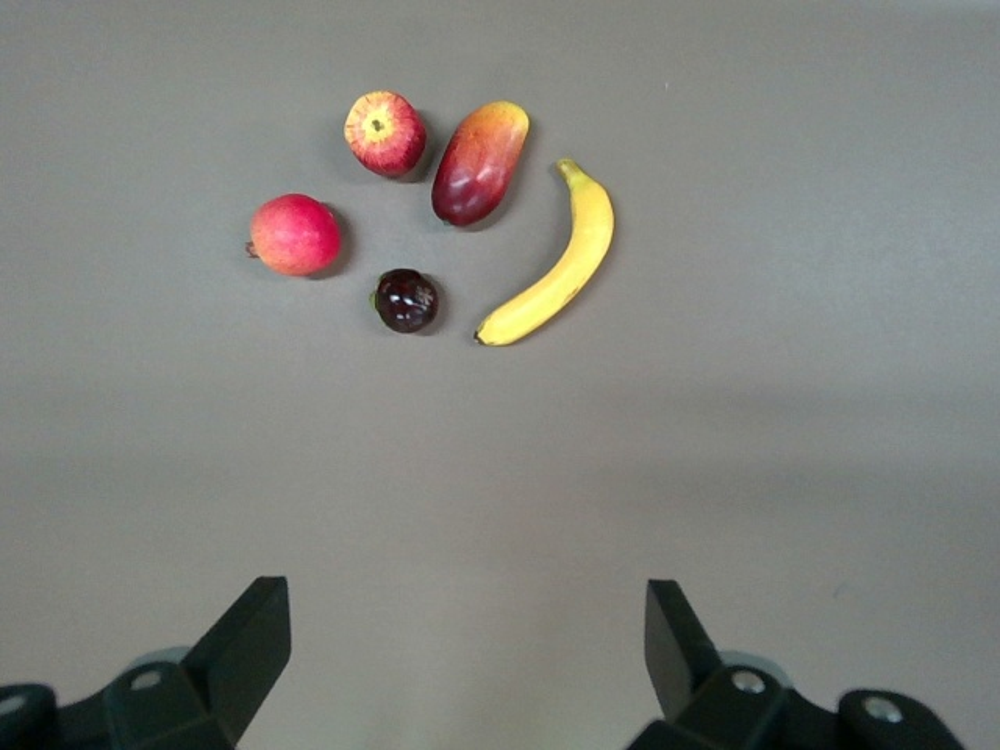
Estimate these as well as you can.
What's the apple's width? Roughly is fine. Tell me briefly. -> I'd say 0.07 m.
Measure the straight-line distance from the apple located at [385, 135] to the banana located at [561, 263]. Roughly is fine. Tell me briefly. -> 0.19 m
Range to the banana? Roughly is fine. Tell me briefly. -> 0.56 m or so.
